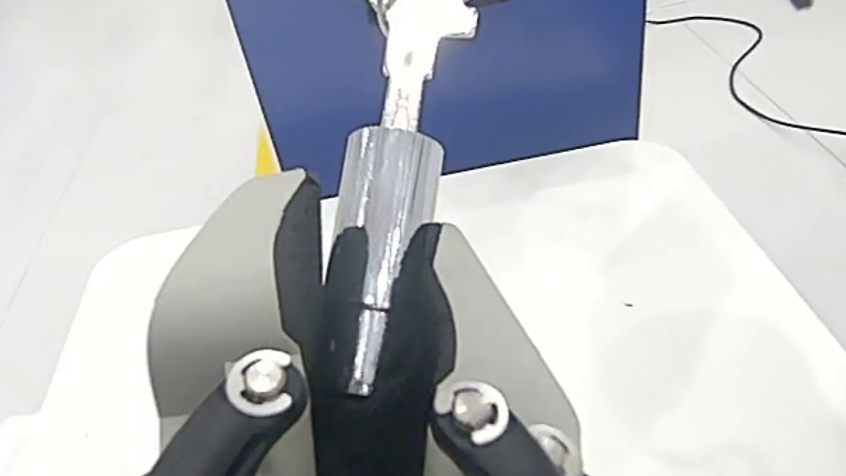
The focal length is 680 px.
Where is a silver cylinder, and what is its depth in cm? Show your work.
Location: (387, 167)
Endpoints: (354, 394), (398, 129)
Apparent size = √((398 − 354)² + (394 − 129)²) = 269 px
Physical size ≈ 4.9 cm
Depth = focal length × physical size ÷ apparent size = 680 × 4.9 ÷ 269 = 12.4 cm
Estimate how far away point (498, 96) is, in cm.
70.7
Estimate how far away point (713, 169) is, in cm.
158.7
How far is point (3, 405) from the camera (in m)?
1.40
